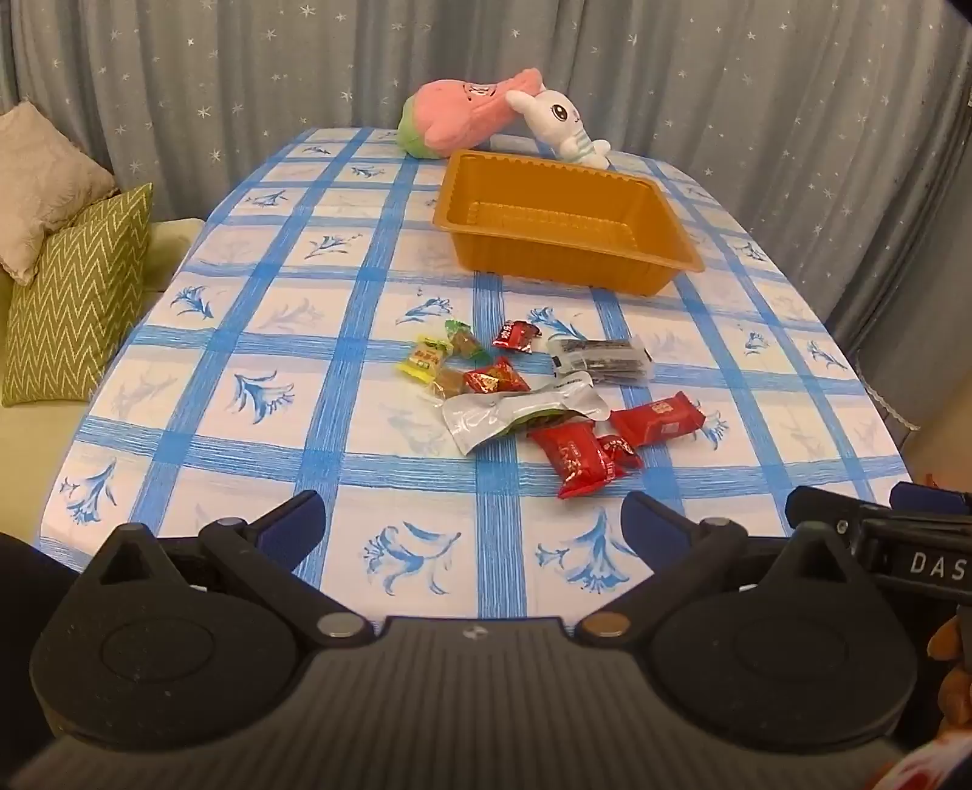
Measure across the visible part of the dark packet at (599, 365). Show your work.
Real span: about 3.7 cm
Opposite edges: (599, 384), (600, 340)
Apparent span = sqrt((600 - 599)^2 + (384 - 340)^2) = 44 px
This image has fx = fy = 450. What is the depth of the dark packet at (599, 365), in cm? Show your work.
Distance = focal length * real span / apparent span = 450 * 3.7 / 44 = 37.8 cm
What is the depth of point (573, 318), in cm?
42.1
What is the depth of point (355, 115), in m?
0.81
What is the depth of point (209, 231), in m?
0.47
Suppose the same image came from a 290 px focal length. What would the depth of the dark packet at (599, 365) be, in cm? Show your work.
Distance = focal length * real span / apparent span = 290 * 3.7 / 44 = 24.4 cm
